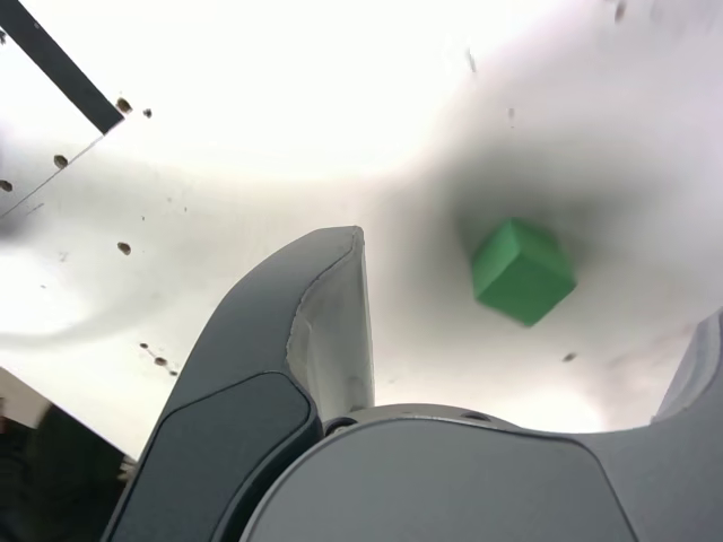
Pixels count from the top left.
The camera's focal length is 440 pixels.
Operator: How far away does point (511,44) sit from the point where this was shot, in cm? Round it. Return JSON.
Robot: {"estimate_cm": 21}
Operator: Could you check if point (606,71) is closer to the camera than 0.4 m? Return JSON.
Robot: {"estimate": true}
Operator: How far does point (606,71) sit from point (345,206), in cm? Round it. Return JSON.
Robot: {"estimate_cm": 15}
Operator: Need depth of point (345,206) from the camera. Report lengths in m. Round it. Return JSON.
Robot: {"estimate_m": 0.27}
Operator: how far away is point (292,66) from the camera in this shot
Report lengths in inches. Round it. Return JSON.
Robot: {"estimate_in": 9}
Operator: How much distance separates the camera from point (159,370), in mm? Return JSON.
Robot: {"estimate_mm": 389}
